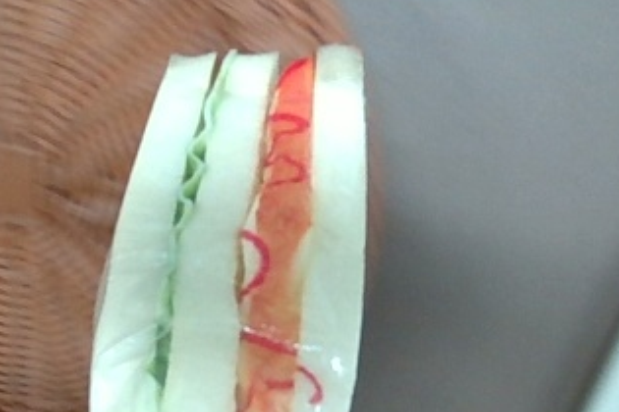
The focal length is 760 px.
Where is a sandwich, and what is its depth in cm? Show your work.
Location: (234, 336)
Edge pixels: (91, 384), (350, 404)
Span in pixels = √((350 − 91)² + (404 − 384)²) = 260 px
Actual span ≈ 4.9 cm
Distance = focal length × actual span / span in pixels = 760 × 4.9 / 260 = 14.3 cm
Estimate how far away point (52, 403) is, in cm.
35.0
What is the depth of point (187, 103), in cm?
18.0
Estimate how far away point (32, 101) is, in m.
0.316
